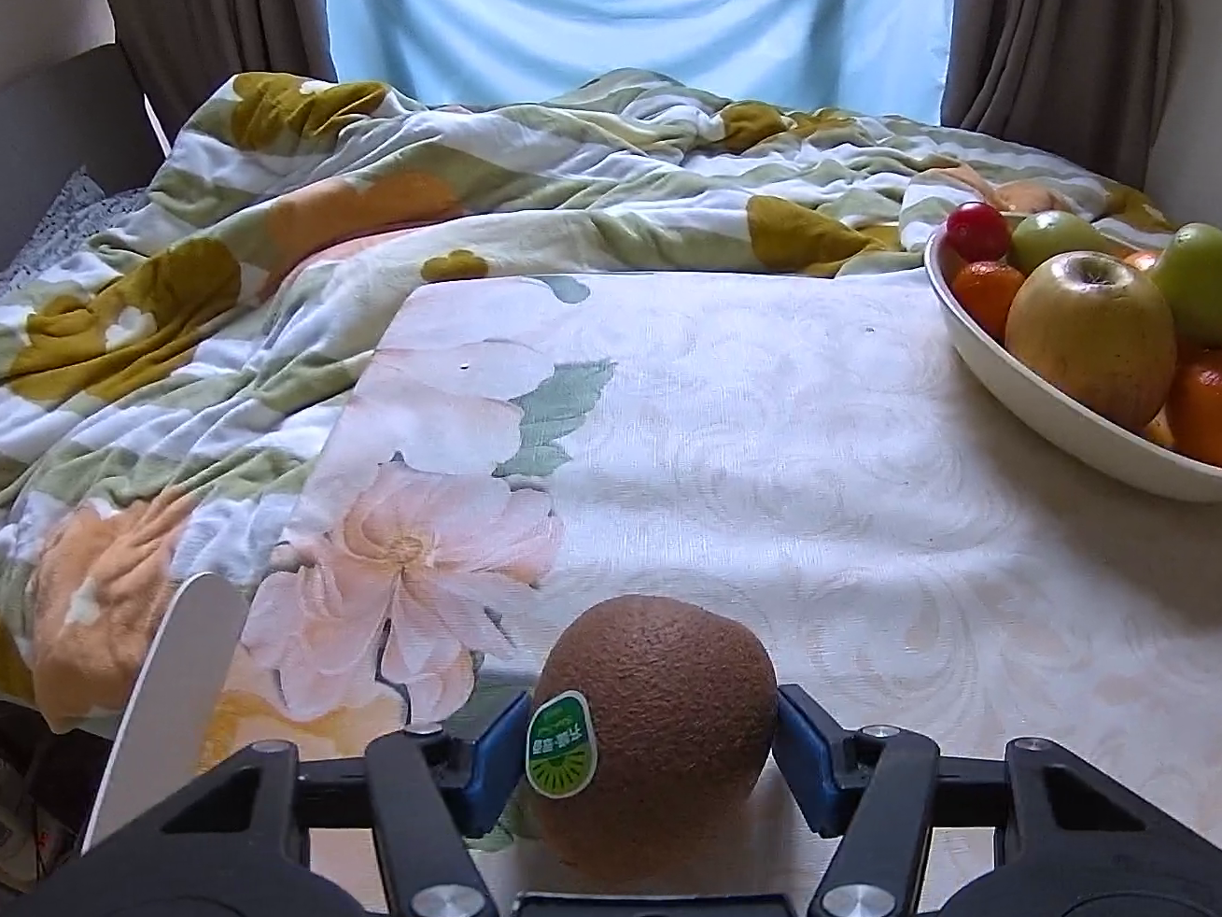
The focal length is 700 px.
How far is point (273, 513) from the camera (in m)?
0.442
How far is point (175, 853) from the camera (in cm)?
5.9
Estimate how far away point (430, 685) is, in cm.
17.3
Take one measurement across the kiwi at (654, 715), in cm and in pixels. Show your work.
True size: about 5.6 cm
Edge pixels: (639, 878), (665, 597)
Size in pixels = sqrt((665 - 639)^2 + (878 - 597)^2) = 282 px
